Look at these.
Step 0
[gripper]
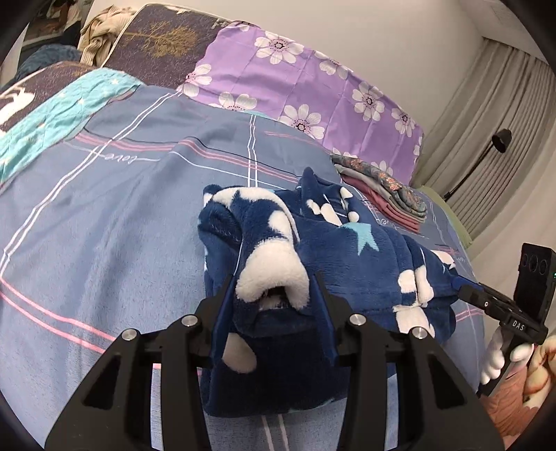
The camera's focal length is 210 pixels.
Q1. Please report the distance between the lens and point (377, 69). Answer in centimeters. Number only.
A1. 93.0

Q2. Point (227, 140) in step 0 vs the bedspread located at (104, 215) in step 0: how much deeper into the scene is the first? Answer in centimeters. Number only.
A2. 26.0

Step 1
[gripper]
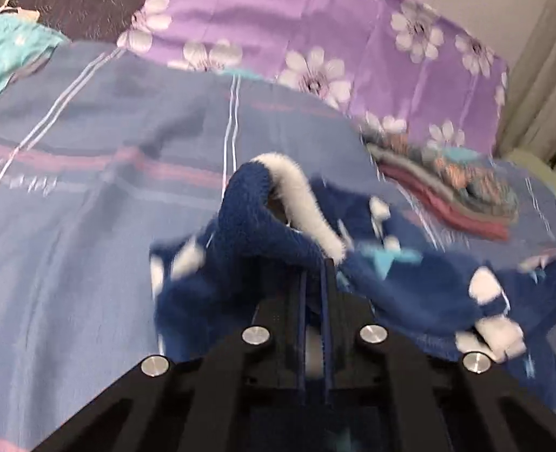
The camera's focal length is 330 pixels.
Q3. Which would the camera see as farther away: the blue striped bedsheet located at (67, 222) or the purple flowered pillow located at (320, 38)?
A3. purple flowered pillow

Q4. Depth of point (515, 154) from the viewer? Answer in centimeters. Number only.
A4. 117.4

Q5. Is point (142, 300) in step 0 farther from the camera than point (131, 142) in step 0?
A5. no

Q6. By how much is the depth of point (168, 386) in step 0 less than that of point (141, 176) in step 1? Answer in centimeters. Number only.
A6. 30.2

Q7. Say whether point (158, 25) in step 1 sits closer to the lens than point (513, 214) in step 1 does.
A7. no

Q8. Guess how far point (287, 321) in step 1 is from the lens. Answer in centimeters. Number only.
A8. 8.6

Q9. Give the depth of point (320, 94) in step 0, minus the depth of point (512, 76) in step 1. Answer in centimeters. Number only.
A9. -36.5

